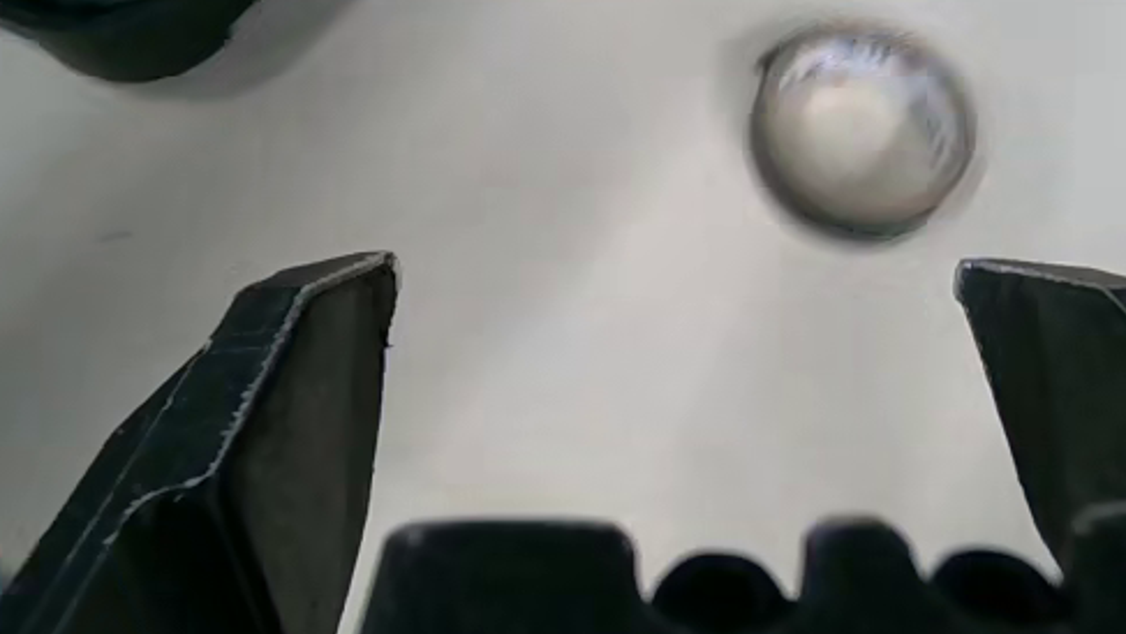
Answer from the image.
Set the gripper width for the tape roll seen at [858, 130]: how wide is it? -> It measures about 5.1 cm.
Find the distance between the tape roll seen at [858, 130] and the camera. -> Roughly 21.6 cm.
